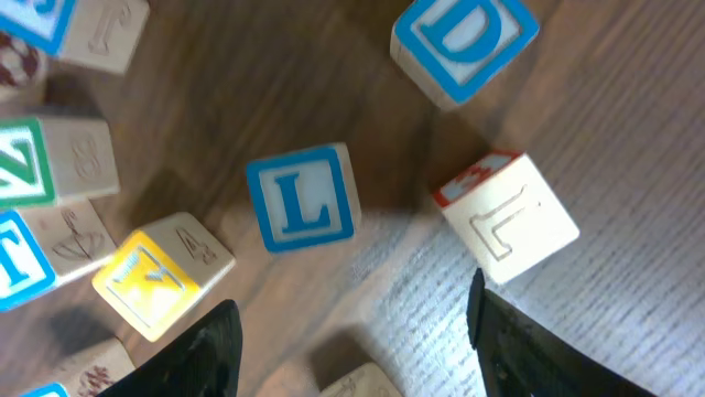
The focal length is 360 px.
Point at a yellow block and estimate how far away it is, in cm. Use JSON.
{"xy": [143, 285], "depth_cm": 12.2}
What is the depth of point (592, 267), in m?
0.137
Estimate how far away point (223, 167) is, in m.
0.145
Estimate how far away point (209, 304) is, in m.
0.156
